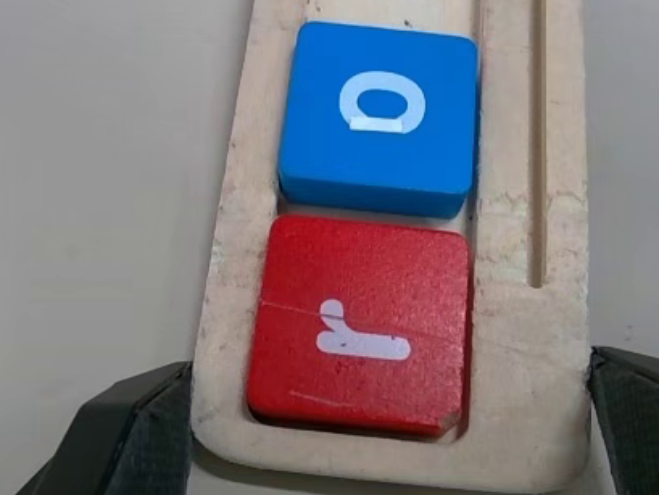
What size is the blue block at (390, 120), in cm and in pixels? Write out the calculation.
Real span ≈ 3.1 cm
Endpoints: (287, 110), (476, 129)
Apparent span = √((476 - 287)² + (129 - 110)²) = 190 px
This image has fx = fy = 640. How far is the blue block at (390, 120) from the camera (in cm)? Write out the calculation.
Distance = focal length · real span / apparent span = 640 · 3.1 / 190 = 10.4 cm
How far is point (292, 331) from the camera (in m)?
0.097
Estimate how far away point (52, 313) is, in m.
0.104
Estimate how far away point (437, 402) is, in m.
0.093
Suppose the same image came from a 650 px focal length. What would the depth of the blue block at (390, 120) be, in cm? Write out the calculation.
Distance = focal length · real span / apparent span = 650 · 3.1 / 190 = 10.6 cm
